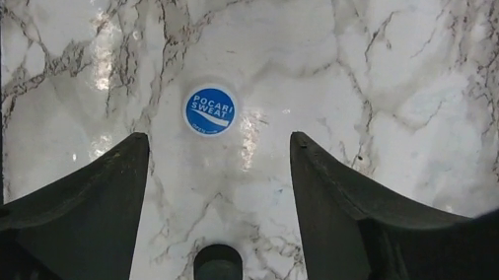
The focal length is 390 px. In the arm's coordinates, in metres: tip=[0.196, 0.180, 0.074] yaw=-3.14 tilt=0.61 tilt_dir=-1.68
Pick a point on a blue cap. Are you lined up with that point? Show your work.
Blue cap: at (209, 110)
Going straight down, the gripper lands at: (213, 106)
Offset right in the image ≈ -0.002 m
Offset up in the image ≈ -0.003 m
Image right, in the arm's axes = (cos(yaw), sin(yaw)) = (cos(-3.14), sin(-3.14)) = (-1.000, -0.002)
Image up, in the arm's axes = (-sin(yaw), cos(yaw)) = (0.002, -1.000)
Move = offset right · image right + offset up · image up = -0.002 · (-1.000, -0.002) + (-0.003) · (0.002, -1.000) = (0.002, 0.003) m
Target = tip + move = (0.196, 0.180) + (0.002, 0.003) = (0.198, 0.183) m
Distance to move = √(0.002² + 0.003²) = 0.004 m
Lined up (within 0.02 m)? 0.004 < 0.02, so yes
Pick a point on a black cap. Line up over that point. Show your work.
Black cap: at (218, 269)
Going straight down, the gripper lands at: (213, 106)
Offset right in the image ≈ 0.001 m
Offset up in the image ≈ -0.103 m
Image right, in the arm's axes = (cos(yaw), sin(yaw)) = (cos(-3.14), sin(-3.14)) = (-1.000, -0.002)
Image up, in the arm's axes = (-sin(yaw), cos(yaw)) = (0.002, -1.000)
Move = offset right · image right + offset up · image up = 0.001 · (-1.000, -0.002) + (-0.103) · (0.002, -1.000) = (-0.001, 0.103) m
Target = tip + move = (0.196, 0.180) + (-0.001, 0.103) = (0.195, 0.283) m
Distance to move = √((-0.001)² + 0.103²) = 0.103 m
Lined up already (within 0.02 m)? 0.103 ≥ 0.02, so no
